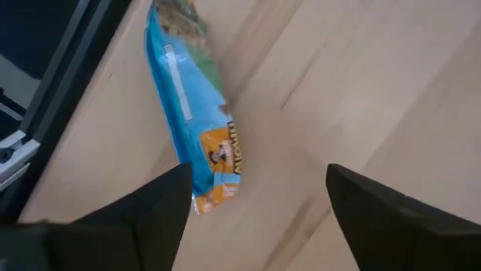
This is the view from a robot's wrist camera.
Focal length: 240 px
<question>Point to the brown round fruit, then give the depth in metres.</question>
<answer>Brown round fruit not found.</answer>
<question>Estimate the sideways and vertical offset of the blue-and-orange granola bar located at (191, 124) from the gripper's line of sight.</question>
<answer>Left 0.038 m; up 0.015 m.</answer>
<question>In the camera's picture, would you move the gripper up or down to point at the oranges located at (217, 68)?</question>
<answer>Not in frame.</answer>
